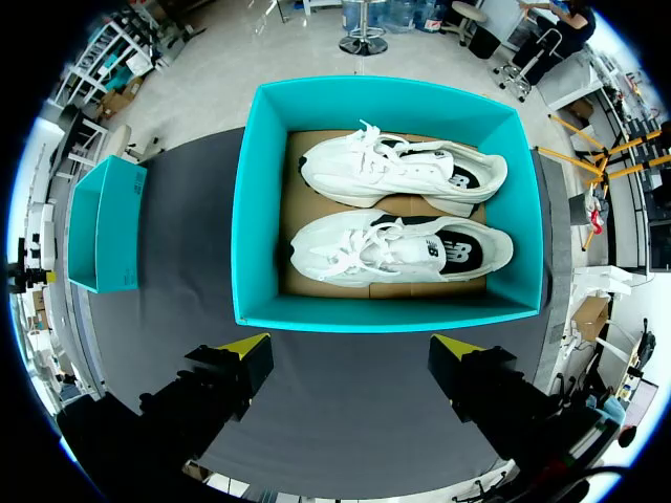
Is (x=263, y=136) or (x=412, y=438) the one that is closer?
(x=263, y=136)

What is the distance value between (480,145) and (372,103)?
0.22 m

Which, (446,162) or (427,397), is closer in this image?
(446,162)

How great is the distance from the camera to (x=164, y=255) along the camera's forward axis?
1.119ft

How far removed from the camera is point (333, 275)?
0.25m

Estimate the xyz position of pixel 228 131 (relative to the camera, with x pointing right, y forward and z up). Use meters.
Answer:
(-0.250, 0.340, 0.255)

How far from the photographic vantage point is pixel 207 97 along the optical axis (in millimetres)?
341

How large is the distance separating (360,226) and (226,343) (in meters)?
0.32

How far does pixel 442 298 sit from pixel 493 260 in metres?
0.11

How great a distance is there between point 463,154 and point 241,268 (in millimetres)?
323

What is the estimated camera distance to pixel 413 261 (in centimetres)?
25.2

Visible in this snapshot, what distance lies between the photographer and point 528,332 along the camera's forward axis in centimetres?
34.5

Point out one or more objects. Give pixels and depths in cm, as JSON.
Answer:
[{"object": "teal shoebox", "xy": [256, 210], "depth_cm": 24.5}]

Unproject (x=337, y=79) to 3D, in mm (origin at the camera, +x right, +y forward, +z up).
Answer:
(-18, 204, 218)

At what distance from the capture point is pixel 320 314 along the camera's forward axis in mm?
239

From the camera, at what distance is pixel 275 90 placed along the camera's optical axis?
0.703ft

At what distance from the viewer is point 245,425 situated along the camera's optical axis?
0.35 meters

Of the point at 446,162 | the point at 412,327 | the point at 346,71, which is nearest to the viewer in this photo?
the point at 412,327
